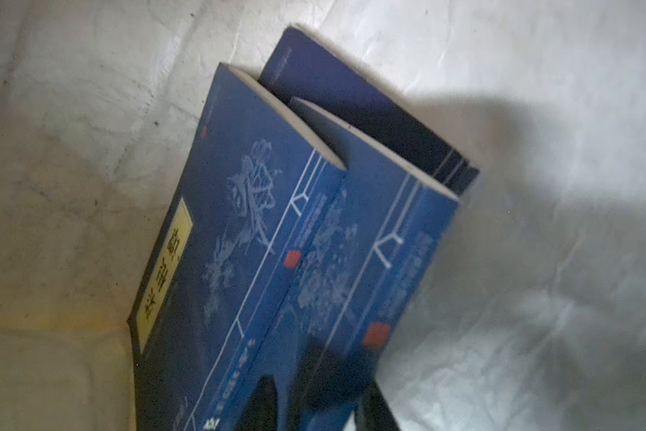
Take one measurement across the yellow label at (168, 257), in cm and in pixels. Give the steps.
True size ≈ 7.5 cm
Opposite edges: (138, 339), (187, 208)
Apparent size = √((187 − 138)² + (339 − 208)²) = 140 px
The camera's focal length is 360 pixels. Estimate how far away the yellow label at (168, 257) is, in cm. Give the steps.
Depth = focal length × true size / apparent size = 360 × 7.5 / 140 = 19.3 cm
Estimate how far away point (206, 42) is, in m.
0.176
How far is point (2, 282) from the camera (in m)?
0.191
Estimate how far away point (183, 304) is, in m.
0.159
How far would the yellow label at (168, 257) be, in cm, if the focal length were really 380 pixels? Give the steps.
Depth = focal length × true size / apparent size = 380 × 7.5 / 140 = 20.4 cm
